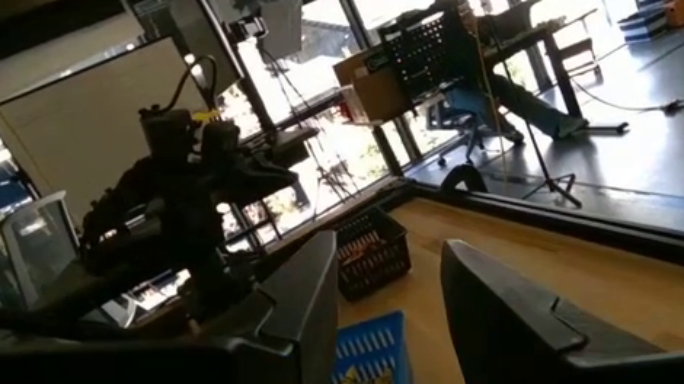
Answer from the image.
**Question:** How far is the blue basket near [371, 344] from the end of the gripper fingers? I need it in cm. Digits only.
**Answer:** 31.3

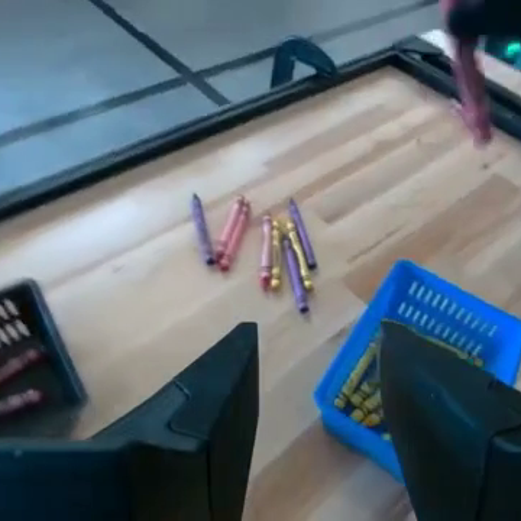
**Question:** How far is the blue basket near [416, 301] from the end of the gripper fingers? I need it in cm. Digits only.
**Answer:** 30.5

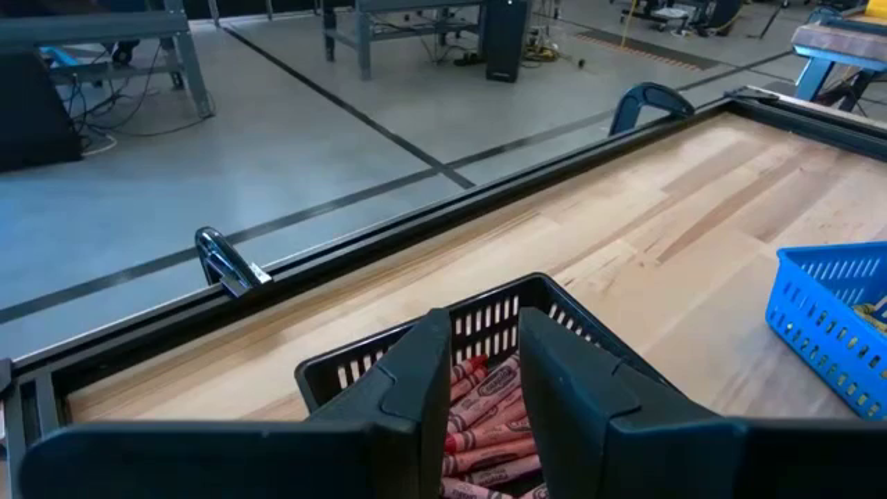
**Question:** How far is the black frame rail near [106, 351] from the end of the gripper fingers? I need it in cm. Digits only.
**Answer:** 26.1

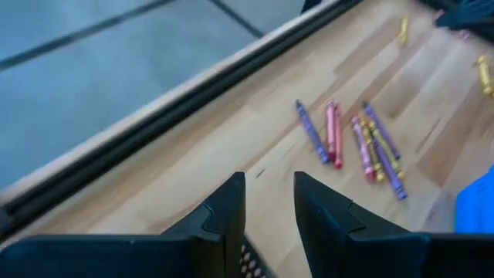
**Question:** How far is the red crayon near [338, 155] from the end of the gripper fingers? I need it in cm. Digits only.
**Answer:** 21.2

